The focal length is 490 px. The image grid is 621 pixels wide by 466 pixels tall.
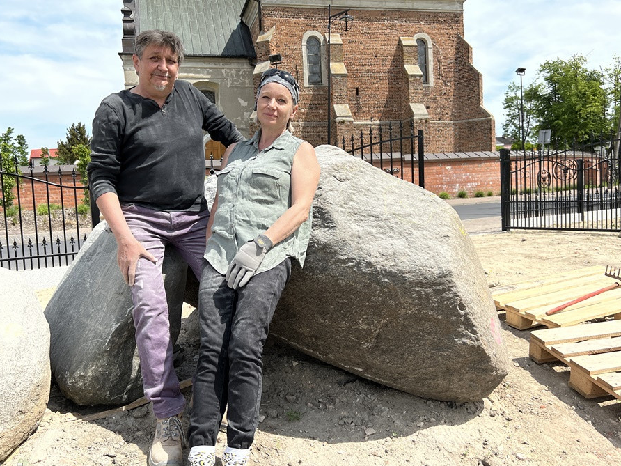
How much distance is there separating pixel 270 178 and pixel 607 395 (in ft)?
8.53

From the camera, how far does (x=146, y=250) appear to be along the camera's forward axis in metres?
2.62

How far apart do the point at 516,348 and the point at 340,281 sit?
209 cm

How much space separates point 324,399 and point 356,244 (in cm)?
106

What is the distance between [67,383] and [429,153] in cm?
2045

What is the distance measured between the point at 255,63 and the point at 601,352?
2438 centimetres

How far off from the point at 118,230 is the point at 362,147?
6905 millimetres

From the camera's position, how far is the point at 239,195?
8.18ft

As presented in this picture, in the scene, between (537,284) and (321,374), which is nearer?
(321,374)

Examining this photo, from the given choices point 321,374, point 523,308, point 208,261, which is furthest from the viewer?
point 523,308

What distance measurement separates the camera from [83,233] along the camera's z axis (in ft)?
42.1

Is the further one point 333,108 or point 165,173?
point 333,108

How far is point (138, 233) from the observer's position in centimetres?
266

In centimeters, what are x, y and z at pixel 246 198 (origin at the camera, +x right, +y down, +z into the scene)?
(-32, -17, 248)

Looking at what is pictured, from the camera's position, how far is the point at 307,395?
3071 mm

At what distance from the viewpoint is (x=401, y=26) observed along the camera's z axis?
24.3 meters

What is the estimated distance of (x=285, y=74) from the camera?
2662 mm

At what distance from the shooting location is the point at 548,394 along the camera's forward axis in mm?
3210

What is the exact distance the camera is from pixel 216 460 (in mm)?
2389

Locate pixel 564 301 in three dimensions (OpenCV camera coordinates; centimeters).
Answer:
(227, 61, 439)

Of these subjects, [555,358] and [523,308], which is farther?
[523,308]

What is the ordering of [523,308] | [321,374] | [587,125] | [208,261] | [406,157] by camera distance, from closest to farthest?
[208,261] < [321,374] < [523,308] < [406,157] < [587,125]

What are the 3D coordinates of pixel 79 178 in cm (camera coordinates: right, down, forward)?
(-810, -190, 1723)
